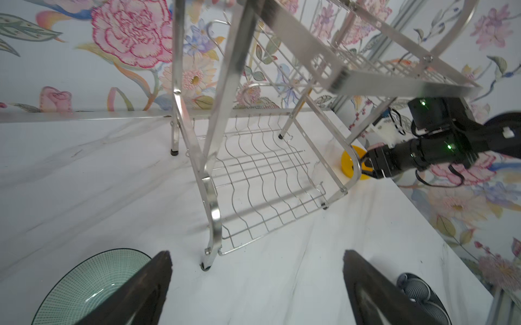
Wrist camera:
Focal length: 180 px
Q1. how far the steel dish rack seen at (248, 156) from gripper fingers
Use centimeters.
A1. 39.1 centimeters

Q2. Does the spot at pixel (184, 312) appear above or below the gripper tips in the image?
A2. Below

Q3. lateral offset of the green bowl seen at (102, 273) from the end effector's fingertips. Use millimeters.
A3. Left 192 millimeters

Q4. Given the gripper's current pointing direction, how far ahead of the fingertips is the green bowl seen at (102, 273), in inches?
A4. 3.3 inches

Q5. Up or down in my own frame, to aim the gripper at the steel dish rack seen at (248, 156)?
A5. Down

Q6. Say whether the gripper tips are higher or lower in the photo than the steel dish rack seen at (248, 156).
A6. Lower

